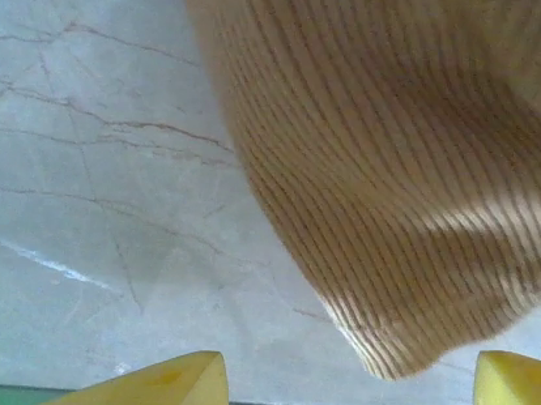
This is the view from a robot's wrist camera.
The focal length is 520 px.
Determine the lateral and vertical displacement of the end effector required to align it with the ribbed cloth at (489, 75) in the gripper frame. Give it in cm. Right: 1.8 cm and up: 5.5 cm.
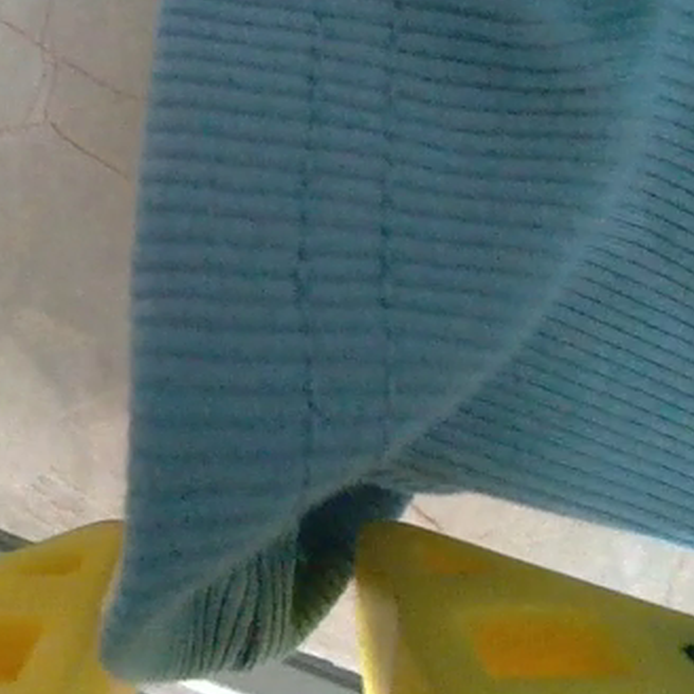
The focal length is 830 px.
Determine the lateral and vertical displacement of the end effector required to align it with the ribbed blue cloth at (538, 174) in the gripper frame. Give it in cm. Right: 2.3 cm and up: 4.9 cm.
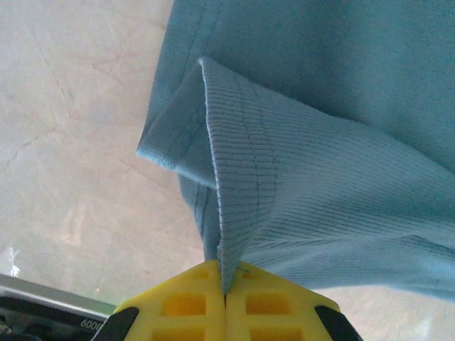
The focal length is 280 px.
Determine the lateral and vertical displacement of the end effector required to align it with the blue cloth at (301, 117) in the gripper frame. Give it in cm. Right: 3.0 cm and up: 4.3 cm.
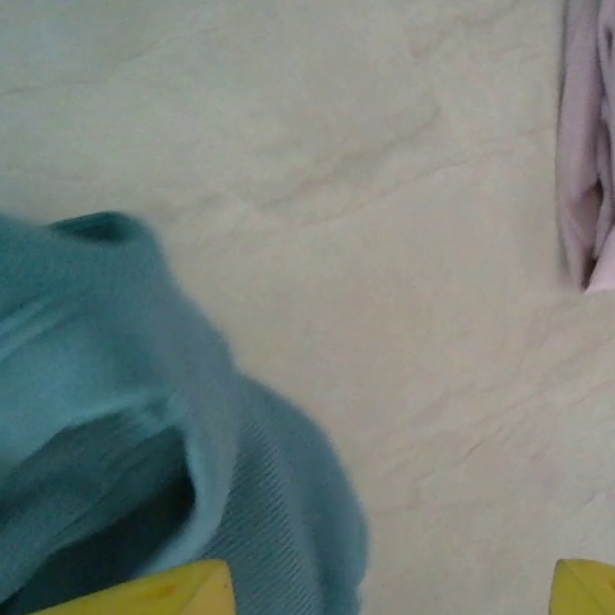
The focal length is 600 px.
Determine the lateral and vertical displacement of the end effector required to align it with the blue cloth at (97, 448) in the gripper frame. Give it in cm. Left: 5.9 cm and up: 0.5 cm.
